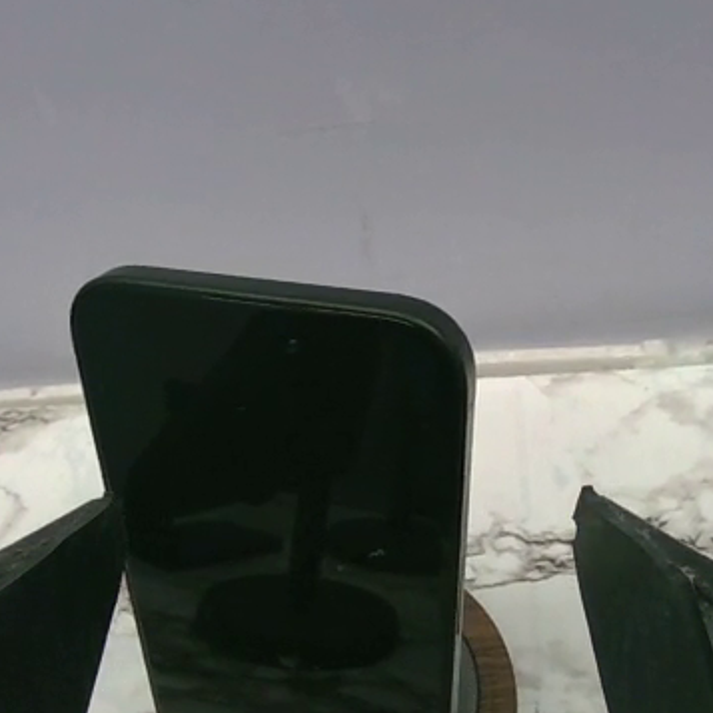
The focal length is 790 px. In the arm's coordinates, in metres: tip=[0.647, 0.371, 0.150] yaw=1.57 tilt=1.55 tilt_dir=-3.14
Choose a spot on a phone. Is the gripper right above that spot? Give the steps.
Phone: pixel (282, 426)
Where the gripper would land: (346, 519)
Error right in the picture ≈ -0.004 m
Error up in the picture ≈ 0.002 m
Picture right, in the arm's axes = (cos(yaw), sin(yaw)) = (cos(1.57), sin(1.57)) = (0.001, 1.000)
Picture up, in the arm's axes = (-sin(yaw), cos(yaw)) = (-1.000, 0.001)
Move = error right * picture right + error up * picture up = -0.004 * (0.001, 1.000) + 0.002 * (-1.000, 0.001) = (-0.002, -0.004) m
New position = tip + move = (0.647, 0.371) + (-0.002, -0.004) = (0.645, 0.367) m
Length of the move = sqrt((-0.002)^2 + (-0.004)^2) = 0.004 m
Lined up (within 0.02 m)? 0.004 < 0.02, so yes
